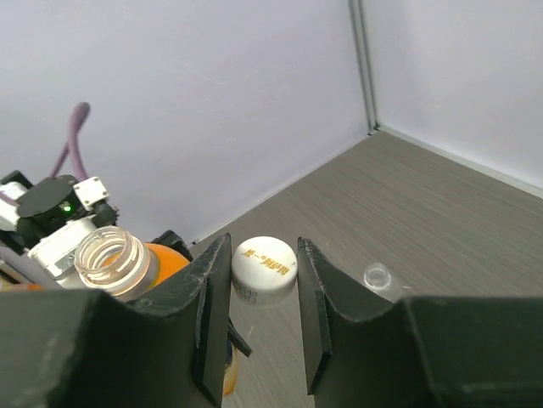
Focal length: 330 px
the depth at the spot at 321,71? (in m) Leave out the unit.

0.875

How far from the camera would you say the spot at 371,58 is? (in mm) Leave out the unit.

901

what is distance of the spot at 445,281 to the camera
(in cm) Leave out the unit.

57.3

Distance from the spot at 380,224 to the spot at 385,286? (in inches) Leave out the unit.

13.2

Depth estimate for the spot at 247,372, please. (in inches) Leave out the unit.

22.4

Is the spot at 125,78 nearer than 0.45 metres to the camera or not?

no

